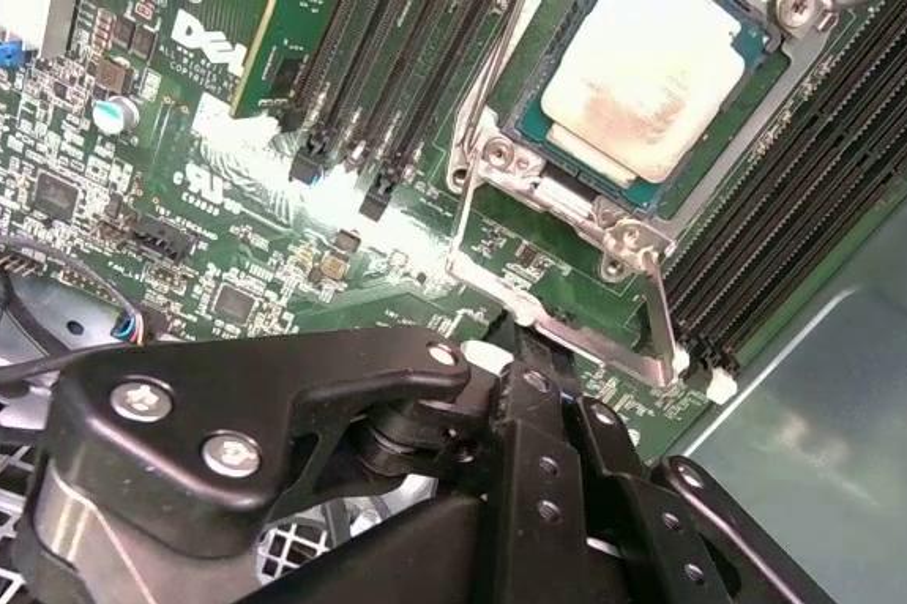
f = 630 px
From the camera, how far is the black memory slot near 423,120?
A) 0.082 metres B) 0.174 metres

B)

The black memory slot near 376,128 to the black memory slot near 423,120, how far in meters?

0.013 metres

